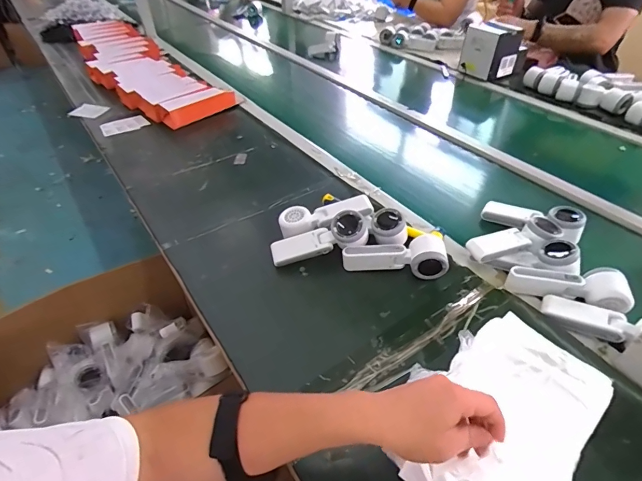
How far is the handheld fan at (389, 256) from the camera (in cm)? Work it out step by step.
Endpoints: (344, 269), (446, 251)
Physical size ≈ 17.1 cm
Apparent size = √((446 - 344)² + (269 - 251)²) = 104 px
Focal length ≈ 400 px
Depth = focal length × physical size / apparent size = 400 × 17.1 / 104 = 65.8 cm
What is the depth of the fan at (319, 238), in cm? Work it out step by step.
Endpoints: (270, 250), (366, 224)
Physical size ≈ 17.0 cm
Apparent size = √((366 - 270)² + (250 - 224)²) = 99 px
Depth = focal length × physical size / apparent size = 400 × 17.0 / 99 = 68.7 cm
